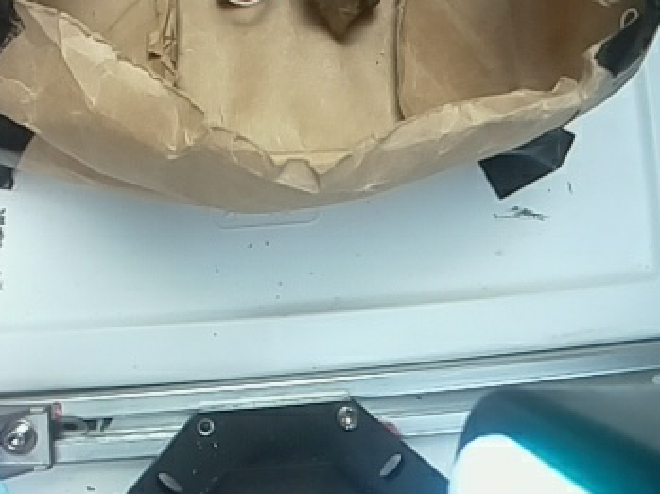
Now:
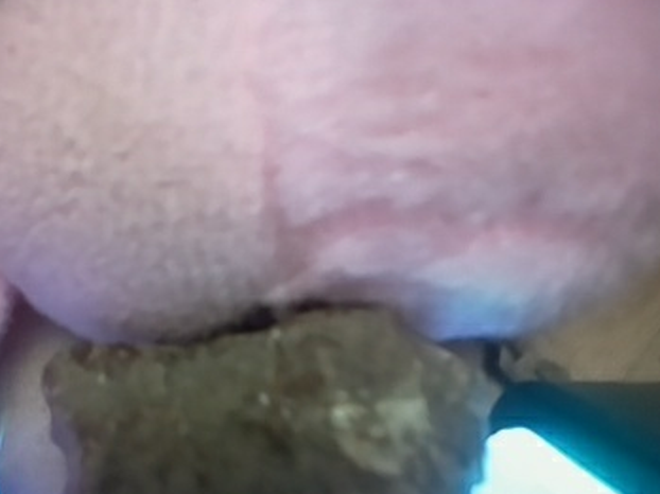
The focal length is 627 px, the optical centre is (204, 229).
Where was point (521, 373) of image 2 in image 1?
out of view
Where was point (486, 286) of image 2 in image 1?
out of view
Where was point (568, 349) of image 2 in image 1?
out of view
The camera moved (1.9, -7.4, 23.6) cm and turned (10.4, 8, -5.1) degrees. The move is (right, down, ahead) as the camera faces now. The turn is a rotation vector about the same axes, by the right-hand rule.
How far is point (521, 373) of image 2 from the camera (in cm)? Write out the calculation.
Match in image 1: out of view, so can't triangulate
Depth ≈ 7.1 cm
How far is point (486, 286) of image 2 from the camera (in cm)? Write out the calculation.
Match in image 1: out of view, so can't triangulate
Depth ≈ 4.5 cm
